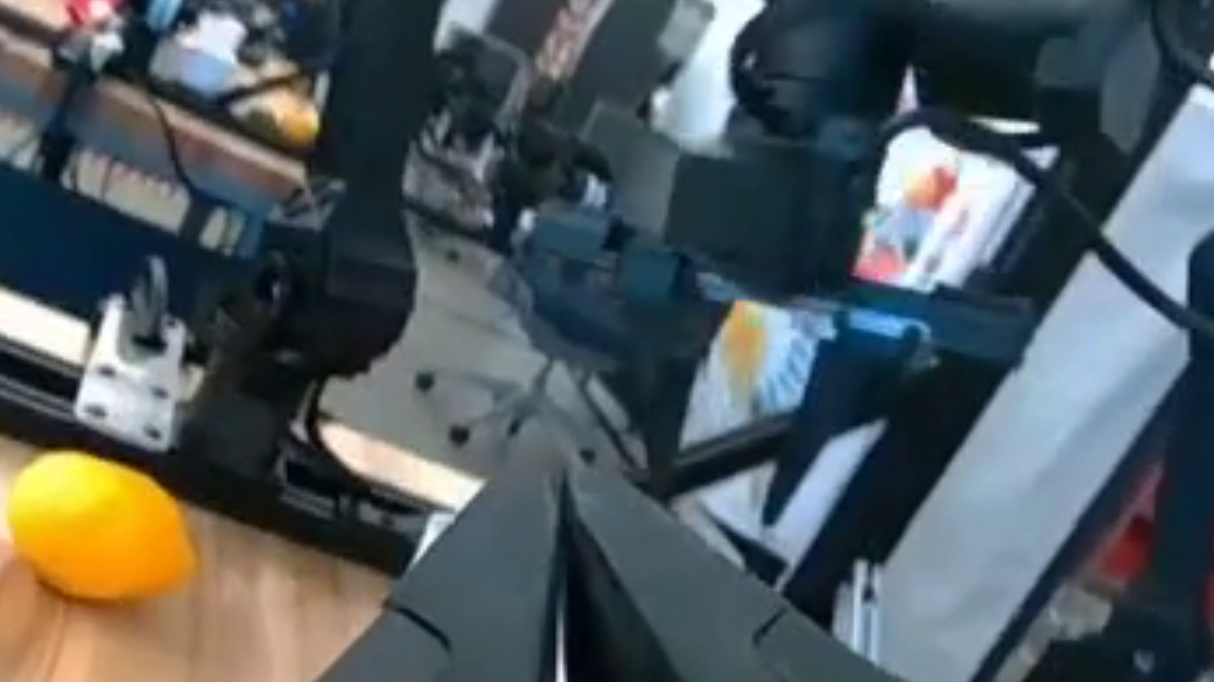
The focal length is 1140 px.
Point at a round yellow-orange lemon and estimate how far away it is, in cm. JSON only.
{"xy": [99, 529], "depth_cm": 45.7}
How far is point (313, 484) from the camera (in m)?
0.629
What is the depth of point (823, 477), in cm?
67.4
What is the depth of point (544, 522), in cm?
8.8
